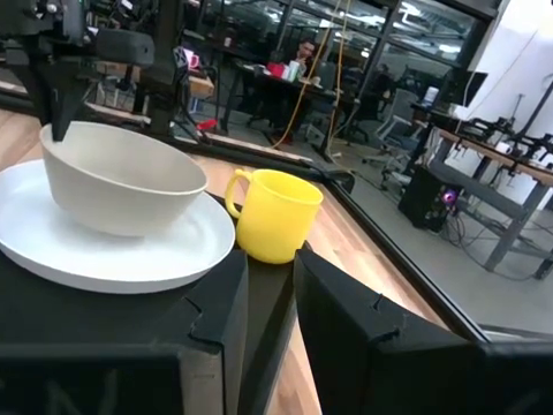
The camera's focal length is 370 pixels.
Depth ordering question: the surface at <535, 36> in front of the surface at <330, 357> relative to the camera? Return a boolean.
false

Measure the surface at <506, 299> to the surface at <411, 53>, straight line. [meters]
3.18 m

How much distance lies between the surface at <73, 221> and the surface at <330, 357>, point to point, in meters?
0.37 m

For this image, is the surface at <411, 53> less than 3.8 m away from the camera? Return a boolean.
false

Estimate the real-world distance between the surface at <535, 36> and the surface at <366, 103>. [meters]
1.74 m

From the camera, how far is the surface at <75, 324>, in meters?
0.27 m

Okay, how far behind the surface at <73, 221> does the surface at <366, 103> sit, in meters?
4.34 m

